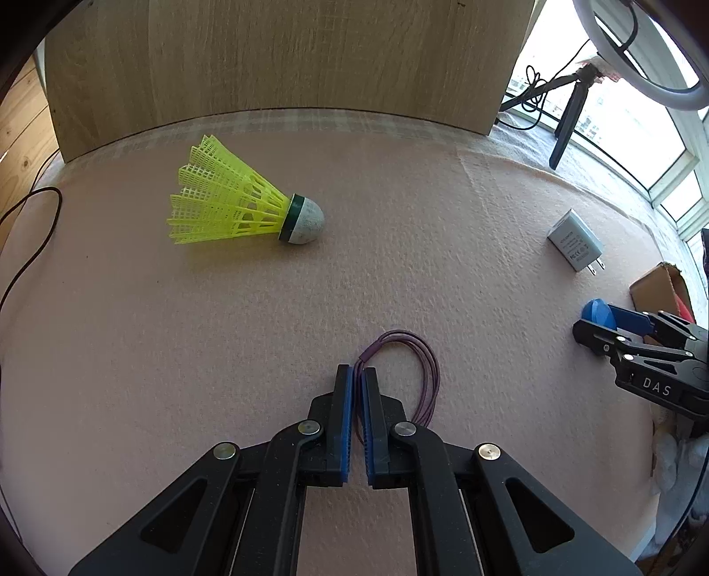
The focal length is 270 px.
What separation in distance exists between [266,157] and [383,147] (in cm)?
9.8

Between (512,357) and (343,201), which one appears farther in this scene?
(343,201)

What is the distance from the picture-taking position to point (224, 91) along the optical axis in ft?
0.593

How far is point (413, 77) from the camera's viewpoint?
0.199 meters

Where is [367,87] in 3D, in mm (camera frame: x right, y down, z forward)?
(11, -210, 206)

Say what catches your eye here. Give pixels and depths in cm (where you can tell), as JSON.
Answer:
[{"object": "bench", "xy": [132, 332], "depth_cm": 11.4}, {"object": "yellow shuttlecock", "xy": [239, 208], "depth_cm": 11.7}, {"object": "purple elastic band", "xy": [416, 372]}]

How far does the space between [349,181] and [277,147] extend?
0.070 m

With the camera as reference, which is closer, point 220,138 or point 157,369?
point 157,369

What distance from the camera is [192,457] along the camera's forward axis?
3.83 inches

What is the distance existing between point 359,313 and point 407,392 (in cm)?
4.7

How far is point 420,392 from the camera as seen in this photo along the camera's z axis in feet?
0.423

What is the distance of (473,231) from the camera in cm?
18.0

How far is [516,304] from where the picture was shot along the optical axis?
0.529 ft

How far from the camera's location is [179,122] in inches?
7.53

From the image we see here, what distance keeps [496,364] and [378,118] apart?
243 mm

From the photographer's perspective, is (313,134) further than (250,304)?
Yes

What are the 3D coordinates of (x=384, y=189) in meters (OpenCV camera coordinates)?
(0.020, -0.080, 0.181)

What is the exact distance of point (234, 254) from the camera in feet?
0.469
